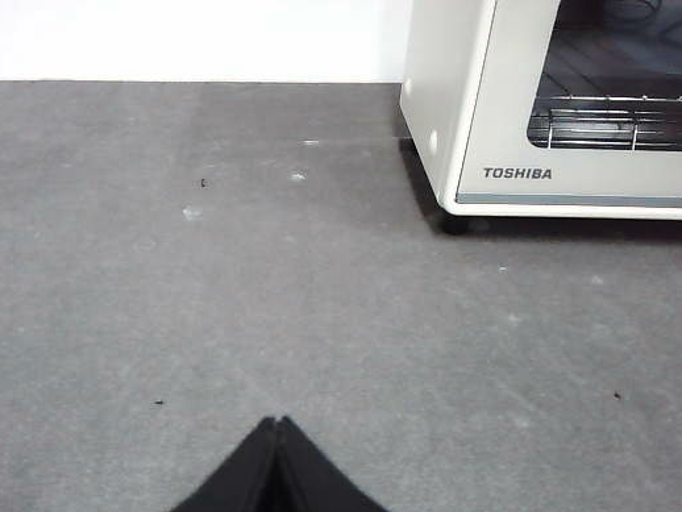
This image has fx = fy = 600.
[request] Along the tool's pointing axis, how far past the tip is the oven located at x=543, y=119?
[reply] About 25.8 cm.
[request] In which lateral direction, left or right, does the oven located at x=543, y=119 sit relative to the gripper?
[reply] Right.
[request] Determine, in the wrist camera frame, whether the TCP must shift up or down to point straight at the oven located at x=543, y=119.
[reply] Up.
